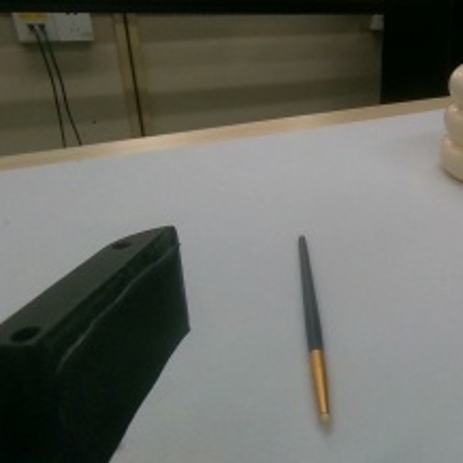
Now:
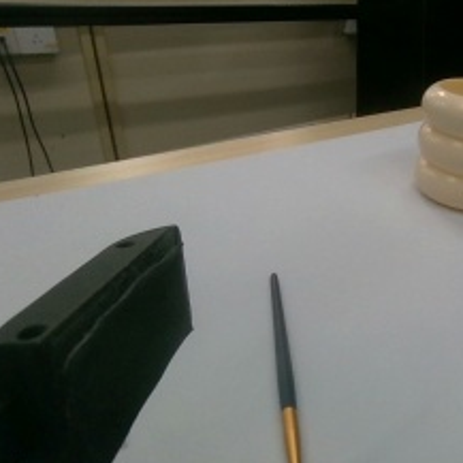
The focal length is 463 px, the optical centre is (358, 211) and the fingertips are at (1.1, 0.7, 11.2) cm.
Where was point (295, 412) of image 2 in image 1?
[322, 354]
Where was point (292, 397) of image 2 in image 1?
[319, 342]
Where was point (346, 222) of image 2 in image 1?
[371, 196]
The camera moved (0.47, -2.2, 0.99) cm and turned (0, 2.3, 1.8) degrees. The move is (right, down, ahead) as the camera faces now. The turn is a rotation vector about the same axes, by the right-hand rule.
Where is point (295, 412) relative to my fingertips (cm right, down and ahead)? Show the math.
Match in image 1: (322, 354)
Lens distortion: small
Corrected for the turn = (322, 354) rotated by (0, -2.3, -1.8) degrees = (308, 356)
Parallax in y = 356 - 412 = -56 px
Pixels from centre = 356 - 211 = 145 px
Depth = (focal length × move down - pixels from centre × move ahead) / parallax = (463 × (-2.2) - 145 × 0.99) / (-56) = (-1018.6 - 143.55) / (-56) = -1162.15 / (-56) = 20.8 cm
Right of the camera = (x - centre x) × depth / focal length = (295 - 358) × 20.8 / 463 = -2.8 cm
Down from the camera = (y - centre y) × depth / focal length = (412 - 211) × 20.8 / 463 = 9.0 cm
From the fingertips = (right, down, depth) - fingertips = (-2.8, 9.0, 20.8) - (1.1, 0.7, 11.2) = (-3.9, 8.3, 9.6) cm
Between the fingers? no
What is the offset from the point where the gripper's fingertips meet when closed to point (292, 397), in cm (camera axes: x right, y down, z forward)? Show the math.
Match in image 1: (319, 342)
Lens distortion: small
Corrected for the turn = (319, 342) rotated by (0, -2.3, -1.8) degrees = (304, 344)
Parallax in y = 344 - 397 = -53 px
Pixels from centre = 344 - 211 = 133 px
Depth = (focal length × move down - pixels from centre × move ahead) / parallax = (463 × (-2.2) - 133 × 0.99) / (-53) = (-1018.6 - 131.67) / (-53) = -1150.27 / (-53) = 21.7 cm
Right of the camera = (x - centre x) × depth / focal length = (292 - 358) × 21.7 / 463 = -3.1 cm
Down from the camera = (y - centre y) × depth / focal length = (397 - 211) × 21.7 / 463 = 8.7 cm
From the fingertips = (right, down, depth) - fingertips = (-3.1, 8.7, 21.7) - (1.1, 0.7, 11.2) = (-4.2, 8.0, 10.5) cm
Between the fingers? no
